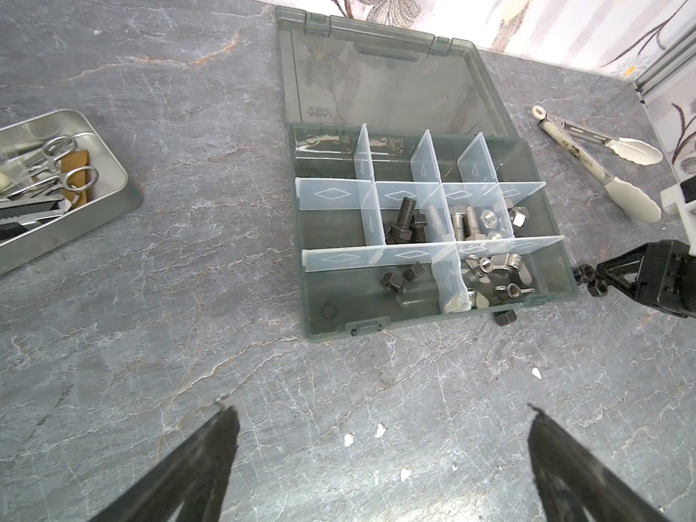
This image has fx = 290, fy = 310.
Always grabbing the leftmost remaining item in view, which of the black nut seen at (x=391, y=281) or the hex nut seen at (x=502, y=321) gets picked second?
the hex nut
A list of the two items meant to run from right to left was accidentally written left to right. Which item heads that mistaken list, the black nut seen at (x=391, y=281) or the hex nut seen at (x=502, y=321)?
the black nut
